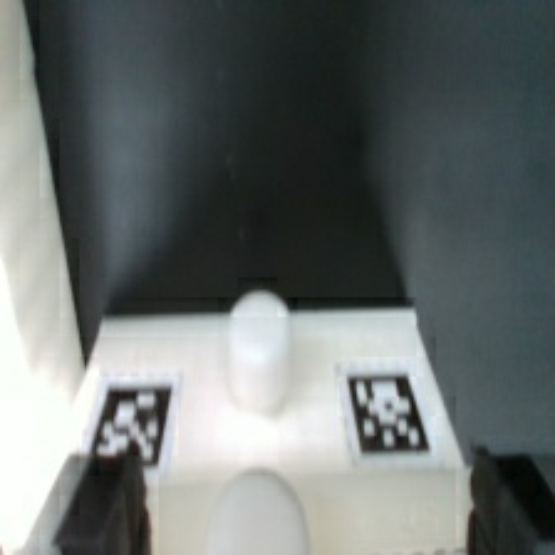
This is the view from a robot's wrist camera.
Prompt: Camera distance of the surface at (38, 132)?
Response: 11.5 centimetres.

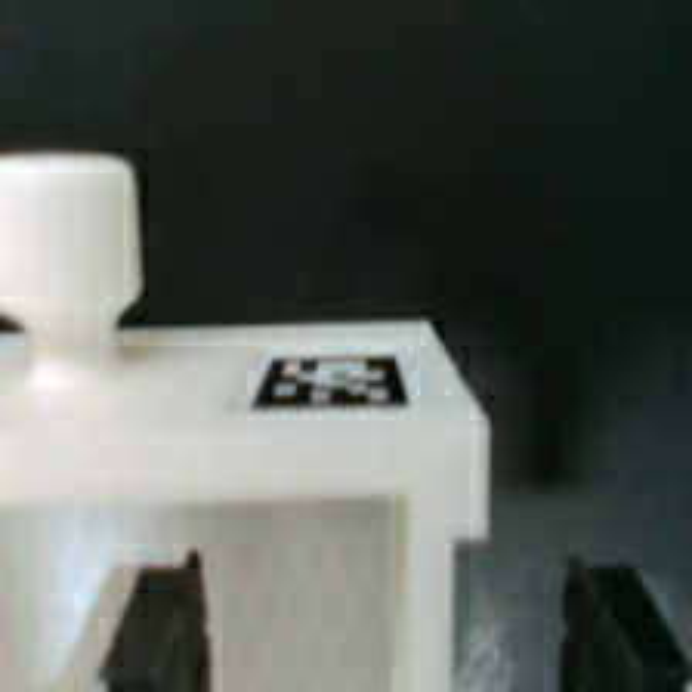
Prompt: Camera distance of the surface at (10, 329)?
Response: 9.9 centimetres.

